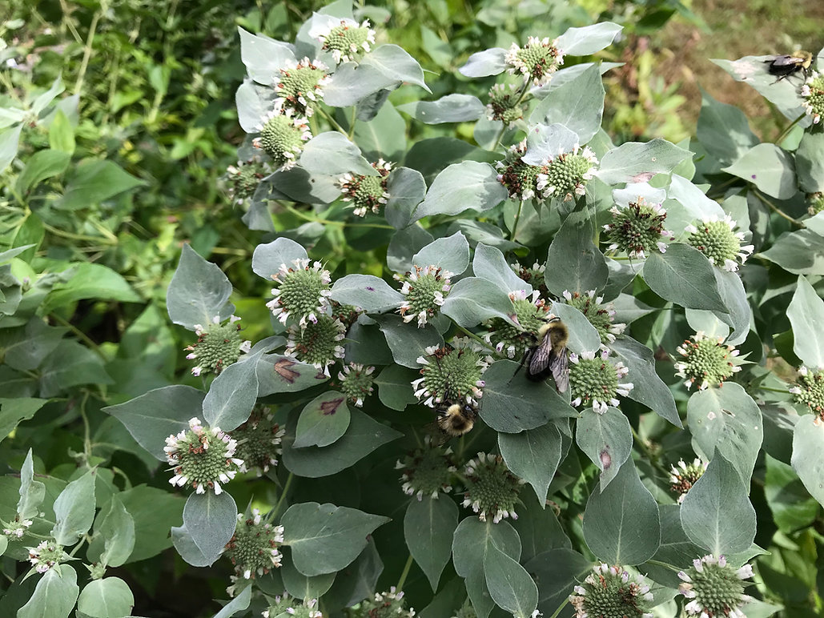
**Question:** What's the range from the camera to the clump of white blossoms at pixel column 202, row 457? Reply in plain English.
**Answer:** The camera's distance to the clump of white blossoms at pixel column 202, row 457 comes out to 165 millimetres.

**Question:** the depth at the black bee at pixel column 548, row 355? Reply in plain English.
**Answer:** From the look of it, the black bee at pixel column 548, row 355 is 147 millimetres from the camera.

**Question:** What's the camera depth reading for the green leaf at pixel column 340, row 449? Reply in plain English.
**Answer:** The depth of the green leaf at pixel column 340, row 449 is 167 millimetres.

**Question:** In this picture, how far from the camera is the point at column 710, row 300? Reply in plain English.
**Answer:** The camera sees the point at column 710, row 300 at a depth of 153 millimetres.

